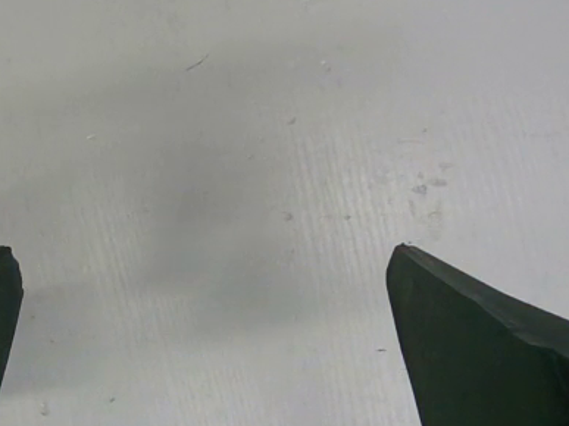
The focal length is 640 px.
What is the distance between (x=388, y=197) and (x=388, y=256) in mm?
30

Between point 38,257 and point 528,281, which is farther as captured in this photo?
point 528,281

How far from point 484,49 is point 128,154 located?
0.622 ft

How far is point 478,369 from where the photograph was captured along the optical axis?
10.6 centimetres

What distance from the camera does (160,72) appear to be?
1.040 feet

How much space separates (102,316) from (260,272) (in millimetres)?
86

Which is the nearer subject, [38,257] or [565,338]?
[565,338]

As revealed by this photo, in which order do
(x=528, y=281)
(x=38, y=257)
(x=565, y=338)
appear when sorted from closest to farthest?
1. (x=565, y=338)
2. (x=38, y=257)
3. (x=528, y=281)

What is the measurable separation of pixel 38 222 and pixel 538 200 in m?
0.257

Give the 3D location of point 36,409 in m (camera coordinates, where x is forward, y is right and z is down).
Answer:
(0.323, -0.131, 0.103)

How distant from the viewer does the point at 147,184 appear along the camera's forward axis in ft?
1.050

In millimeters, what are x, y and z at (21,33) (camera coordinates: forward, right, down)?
(309, -136, -93)

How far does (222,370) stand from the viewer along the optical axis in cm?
33.0

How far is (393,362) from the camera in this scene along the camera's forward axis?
33.8cm

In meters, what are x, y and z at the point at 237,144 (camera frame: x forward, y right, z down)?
(0.323, -0.025, -0.036)

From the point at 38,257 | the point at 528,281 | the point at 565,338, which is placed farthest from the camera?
the point at 528,281

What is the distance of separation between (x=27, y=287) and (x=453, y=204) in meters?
0.224

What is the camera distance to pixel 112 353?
32.5cm

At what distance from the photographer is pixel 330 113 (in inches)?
12.85

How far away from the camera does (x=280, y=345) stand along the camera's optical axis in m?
0.332

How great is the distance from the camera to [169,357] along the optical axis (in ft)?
1.075

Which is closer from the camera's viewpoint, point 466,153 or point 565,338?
point 565,338

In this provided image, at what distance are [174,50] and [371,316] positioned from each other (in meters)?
0.171
